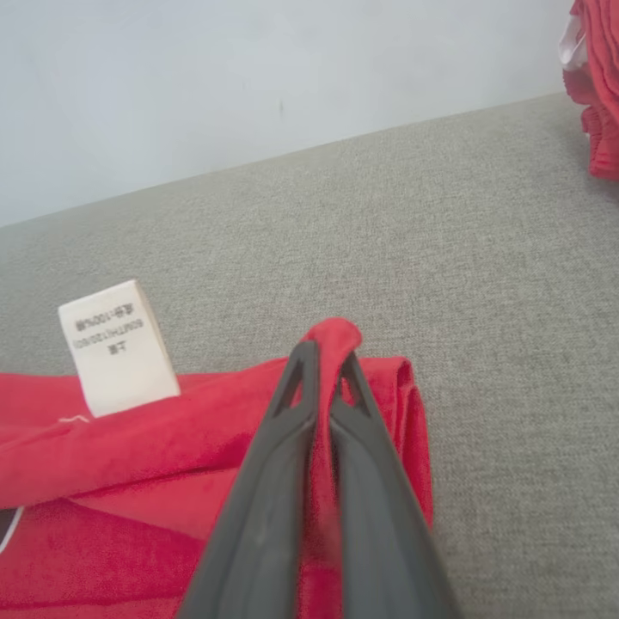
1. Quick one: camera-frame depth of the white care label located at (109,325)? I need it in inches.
4.4
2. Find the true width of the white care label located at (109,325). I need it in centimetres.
2.3
